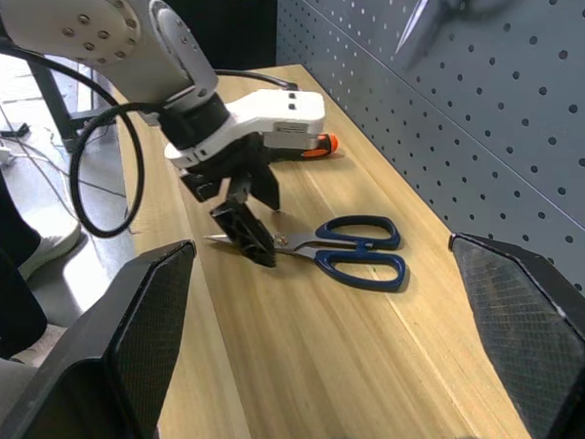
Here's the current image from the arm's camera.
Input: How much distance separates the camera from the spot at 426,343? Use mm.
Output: 302 millimetres
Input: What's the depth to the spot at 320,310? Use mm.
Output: 322 millimetres
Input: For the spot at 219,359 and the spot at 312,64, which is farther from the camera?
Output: the spot at 312,64
